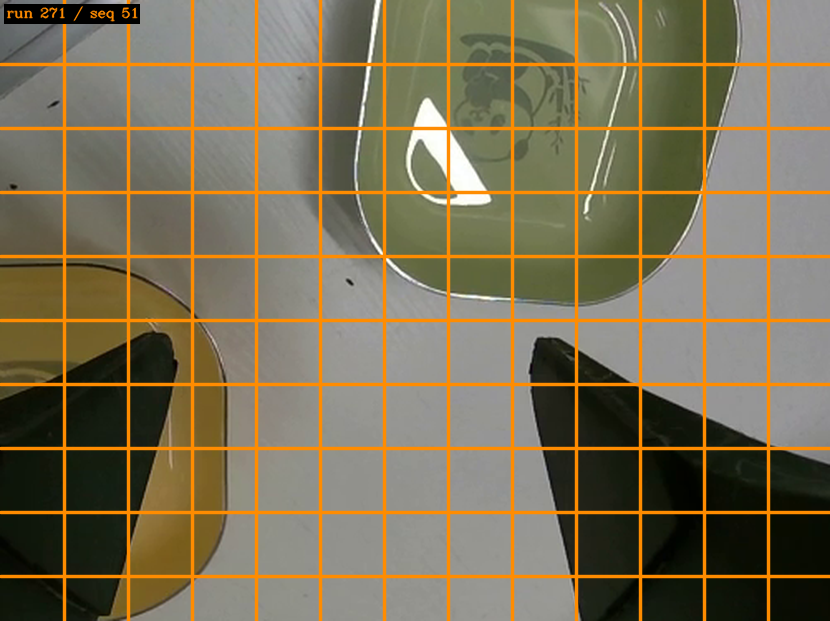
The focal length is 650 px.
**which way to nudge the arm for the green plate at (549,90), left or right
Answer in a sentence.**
For the green plate at (549,90), it's right.

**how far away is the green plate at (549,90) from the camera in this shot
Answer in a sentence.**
The depth is 265 mm.

